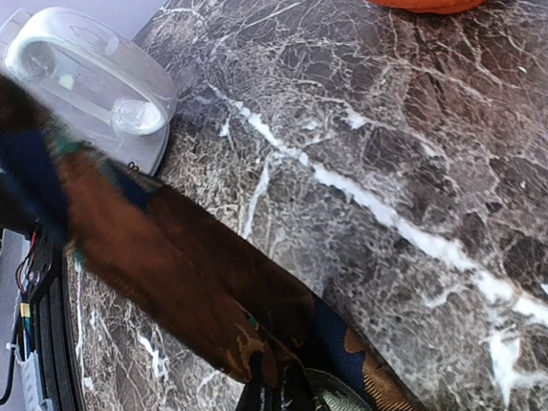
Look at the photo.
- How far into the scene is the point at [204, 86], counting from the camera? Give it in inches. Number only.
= 7.7
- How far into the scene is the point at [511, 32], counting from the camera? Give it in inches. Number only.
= 3.6
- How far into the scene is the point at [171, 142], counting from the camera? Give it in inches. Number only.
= 7.5
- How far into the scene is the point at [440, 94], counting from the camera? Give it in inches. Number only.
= 4.0
